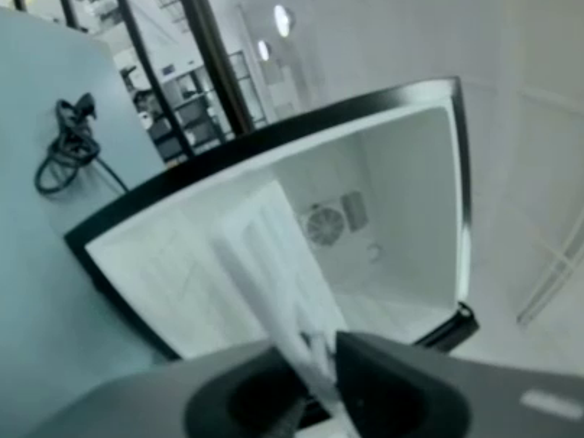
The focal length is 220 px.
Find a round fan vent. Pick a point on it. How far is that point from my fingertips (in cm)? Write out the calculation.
Where the fingertips would meet: pixel (334, 325), depth ≈ 11.0 cm
Round fan vent: pixel (325, 221), depth ≈ 43.6 cm
Forward = object depth - fingertip depth = 43.6 - 11.0 = 32.6 cm
Right of the fingertips ≈ 0.5 cm
Down from the fingertips ≈ -6.0 cm
Distance = √(forward² + right² + down²) = √(32.6² + 0.5² + (-6.0)²) = 33.2 cm
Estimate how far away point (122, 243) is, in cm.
16.9
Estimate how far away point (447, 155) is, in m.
0.24
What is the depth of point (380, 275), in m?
0.50
